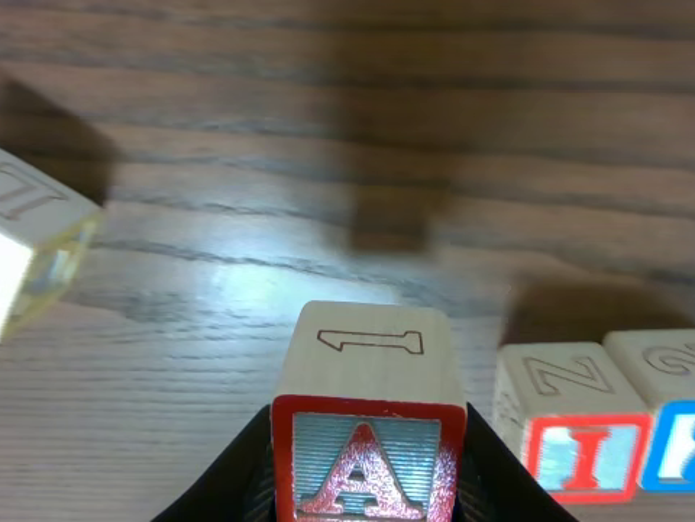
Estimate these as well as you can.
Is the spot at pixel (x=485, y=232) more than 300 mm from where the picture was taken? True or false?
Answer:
False.
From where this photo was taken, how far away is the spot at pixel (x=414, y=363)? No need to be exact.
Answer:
Approx. 80 mm.
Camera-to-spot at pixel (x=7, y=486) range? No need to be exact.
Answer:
Approx. 169 mm.
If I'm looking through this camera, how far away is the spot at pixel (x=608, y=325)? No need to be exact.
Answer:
Approx. 132 mm.
